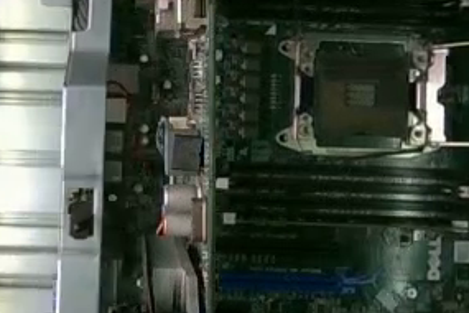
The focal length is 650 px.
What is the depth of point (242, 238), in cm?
39.7
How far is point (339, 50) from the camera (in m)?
0.400
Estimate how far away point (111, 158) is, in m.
0.385
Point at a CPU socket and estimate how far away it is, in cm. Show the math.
Location: (352, 81)
Edge pixels: (293, 93), (414, 96)
Apparent size = √((414 - 293)² + (96 - 93)²) = 121 px
Physical size ≈ 7.6 cm
Distance from the camera = focal length · physical size / apparent size = 650 · 7.6 / 121 = 40.8 cm
